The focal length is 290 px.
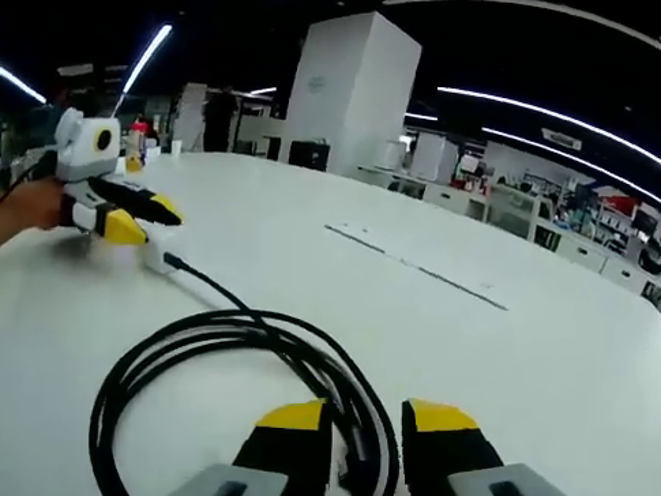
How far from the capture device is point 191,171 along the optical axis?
87.4 centimetres

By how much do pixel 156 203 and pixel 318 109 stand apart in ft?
10.43

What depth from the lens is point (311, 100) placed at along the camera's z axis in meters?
3.10

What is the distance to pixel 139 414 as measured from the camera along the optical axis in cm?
10.5

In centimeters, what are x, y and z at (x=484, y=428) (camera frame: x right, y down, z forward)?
(8.8, 10.4, 12.6)

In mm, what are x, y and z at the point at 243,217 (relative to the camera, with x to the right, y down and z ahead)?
(-139, -50, 443)

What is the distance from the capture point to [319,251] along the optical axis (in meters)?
0.35

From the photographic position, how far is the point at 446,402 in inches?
5.78

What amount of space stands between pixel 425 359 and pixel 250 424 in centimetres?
12.9

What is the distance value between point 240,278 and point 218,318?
0.247 feet

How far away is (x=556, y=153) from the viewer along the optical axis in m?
4.22

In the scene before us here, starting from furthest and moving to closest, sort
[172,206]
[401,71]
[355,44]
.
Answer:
[401,71]
[355,44]
[172,206]

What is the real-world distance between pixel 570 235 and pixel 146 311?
2.36 m

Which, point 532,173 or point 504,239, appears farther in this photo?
point 532,173

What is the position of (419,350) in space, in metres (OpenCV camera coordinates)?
(0.065, 0.076, 0.196)

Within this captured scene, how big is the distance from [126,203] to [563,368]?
473 mm

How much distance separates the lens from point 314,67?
3.02 m

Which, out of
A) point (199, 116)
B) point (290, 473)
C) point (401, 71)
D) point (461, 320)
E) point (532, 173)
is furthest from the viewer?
point (199, 116)

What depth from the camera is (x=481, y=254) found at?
1.585 feet

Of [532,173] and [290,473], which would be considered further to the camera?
[532,173]

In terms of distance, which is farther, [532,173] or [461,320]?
[532,173]

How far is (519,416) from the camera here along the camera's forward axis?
132 mm

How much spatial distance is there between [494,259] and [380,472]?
465 mm
